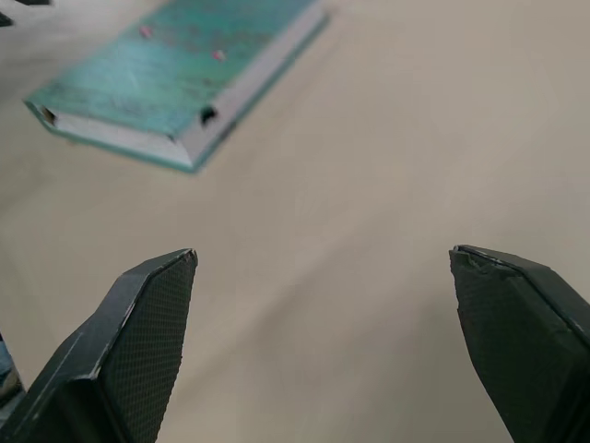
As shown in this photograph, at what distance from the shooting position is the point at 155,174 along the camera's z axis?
257mm

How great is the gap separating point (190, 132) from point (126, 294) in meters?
0.18

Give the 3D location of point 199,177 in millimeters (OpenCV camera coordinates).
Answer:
(-62, -30, 248)

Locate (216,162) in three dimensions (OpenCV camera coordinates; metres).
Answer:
(-0.052, -0.041, 0.255)

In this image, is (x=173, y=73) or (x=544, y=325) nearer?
(x=544, y=325)

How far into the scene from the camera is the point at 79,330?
6.3 centimetres

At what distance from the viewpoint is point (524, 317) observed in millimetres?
67

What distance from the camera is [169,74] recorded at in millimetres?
271

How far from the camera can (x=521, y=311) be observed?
2.67 inches

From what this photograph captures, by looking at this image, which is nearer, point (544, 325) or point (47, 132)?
point (544, 325)

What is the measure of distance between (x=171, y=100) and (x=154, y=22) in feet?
0.45

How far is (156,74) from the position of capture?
27.4 centimetres

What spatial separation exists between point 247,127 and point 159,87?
0.07 metres

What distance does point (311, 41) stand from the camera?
0.33 metres

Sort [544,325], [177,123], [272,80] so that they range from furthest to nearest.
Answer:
[272,80]
[177,123]
[544,325]

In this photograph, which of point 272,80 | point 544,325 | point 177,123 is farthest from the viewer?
point 272,80

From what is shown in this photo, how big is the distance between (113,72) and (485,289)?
0.998 feet

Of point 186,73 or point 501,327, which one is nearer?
point 501,327

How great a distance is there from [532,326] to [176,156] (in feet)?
0.72

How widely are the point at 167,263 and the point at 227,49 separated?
0.25 metres

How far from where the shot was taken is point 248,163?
0.25 meters

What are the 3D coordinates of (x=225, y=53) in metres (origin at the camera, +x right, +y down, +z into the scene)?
(-0.050, -0.130, 0.279)

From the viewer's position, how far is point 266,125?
0.27 metres
